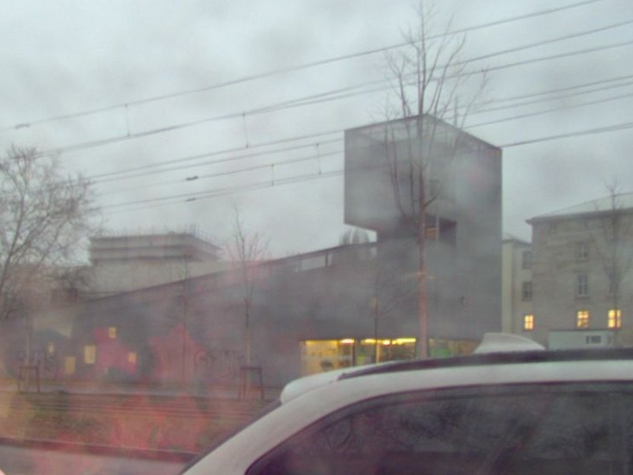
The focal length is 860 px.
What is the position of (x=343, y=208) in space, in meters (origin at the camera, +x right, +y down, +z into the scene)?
(1.28, -1.43, 46.59)

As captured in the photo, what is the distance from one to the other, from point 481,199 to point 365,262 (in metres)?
8.44

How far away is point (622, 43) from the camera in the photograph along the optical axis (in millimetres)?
1959

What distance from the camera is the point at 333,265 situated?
153 ft

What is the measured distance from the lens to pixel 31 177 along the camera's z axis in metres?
77.5

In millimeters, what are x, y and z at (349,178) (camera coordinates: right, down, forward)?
(1577, -2973, 46817)

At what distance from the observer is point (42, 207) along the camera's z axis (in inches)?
3022

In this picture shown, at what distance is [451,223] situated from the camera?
4655cm

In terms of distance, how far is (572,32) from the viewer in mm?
1895

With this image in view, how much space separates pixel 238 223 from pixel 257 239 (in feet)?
2.59

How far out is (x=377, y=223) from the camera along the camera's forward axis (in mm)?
45977

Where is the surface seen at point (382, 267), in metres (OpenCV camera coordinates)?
(3.25, 1.54, 45.04)

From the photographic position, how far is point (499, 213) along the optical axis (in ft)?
170

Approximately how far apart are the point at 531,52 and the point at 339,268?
4435 cm

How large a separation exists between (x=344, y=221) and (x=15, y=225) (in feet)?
117

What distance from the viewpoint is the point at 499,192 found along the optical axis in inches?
2058
